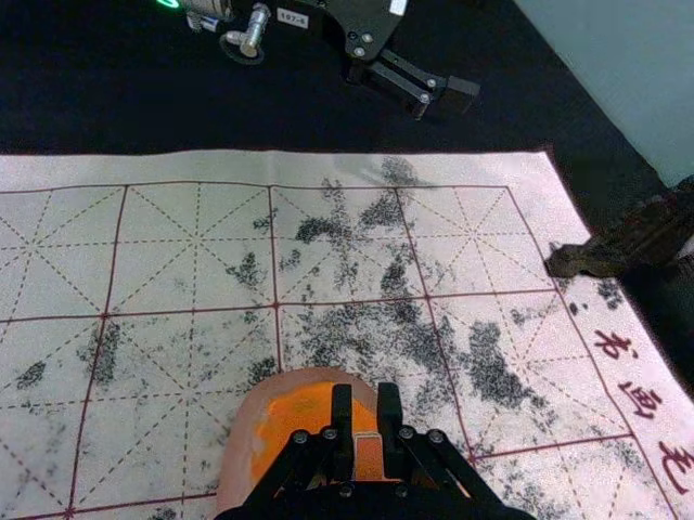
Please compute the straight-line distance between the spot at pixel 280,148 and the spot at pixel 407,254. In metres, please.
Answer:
Around 0.134 metres.
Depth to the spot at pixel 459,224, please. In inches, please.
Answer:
Around 12.7 inches.
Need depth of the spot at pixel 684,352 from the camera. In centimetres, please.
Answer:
Around 28.0 centimetres.
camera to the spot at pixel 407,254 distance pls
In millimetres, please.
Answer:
Around 299 millimetres.
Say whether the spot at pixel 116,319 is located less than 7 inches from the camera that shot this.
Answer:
No.
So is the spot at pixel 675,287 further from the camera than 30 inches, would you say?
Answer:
No.
